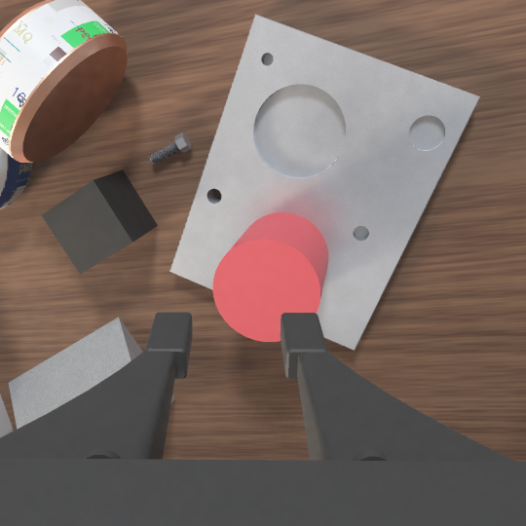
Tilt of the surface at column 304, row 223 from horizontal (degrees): 89°
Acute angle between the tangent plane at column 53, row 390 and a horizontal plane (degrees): 33°
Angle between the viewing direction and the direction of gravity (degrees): 20°
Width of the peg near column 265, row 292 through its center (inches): 2 inches
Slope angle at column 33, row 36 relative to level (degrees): 33°
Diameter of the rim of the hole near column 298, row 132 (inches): 2 inches
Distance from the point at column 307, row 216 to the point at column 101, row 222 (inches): 5 inches
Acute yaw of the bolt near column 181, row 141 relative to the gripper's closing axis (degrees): 29°
